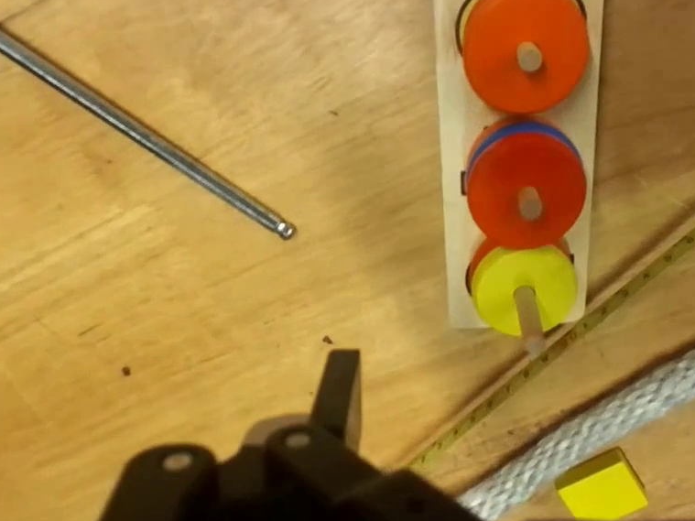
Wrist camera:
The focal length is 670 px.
Q: Can you see whether the round blue block seen at (526, 127) or pixel (634, 510) is farther from the camera?
A: Pixel (634, 510) is the farther one.
Q: Length of the straight line joining pixel (372, 61) and the round orange block seen at (526, 192)? Answer in m. A rough figure will do.
A: Roughly 0.08 metres.
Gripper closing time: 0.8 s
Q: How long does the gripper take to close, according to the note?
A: The gripper takes 0.8 s to close.
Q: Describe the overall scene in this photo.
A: A wooden tabletop is seen from above, with a peg toy holding colourful round discs near the upper right and a thin metal rod at the upper left. A measuring tape, a braided rope and a small yellow block lie toward the lower right. Part of a dark gripper shows at the bottom edge.
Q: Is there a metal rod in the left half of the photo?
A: Yes, there is.
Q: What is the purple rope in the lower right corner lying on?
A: The rope is pale grey or white rather than purple, and it lies on a wooden surface.
